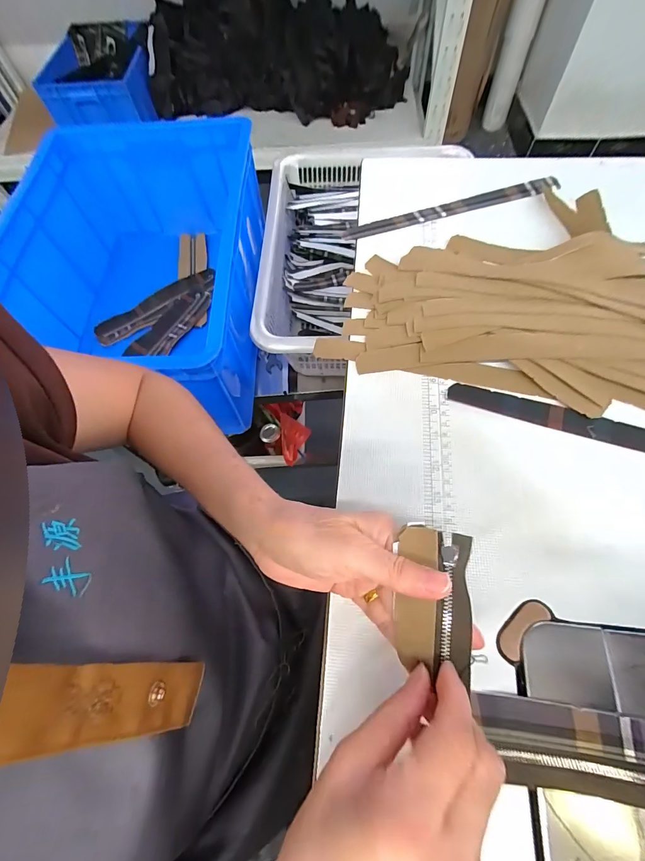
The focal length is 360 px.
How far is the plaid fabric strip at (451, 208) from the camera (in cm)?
40.6
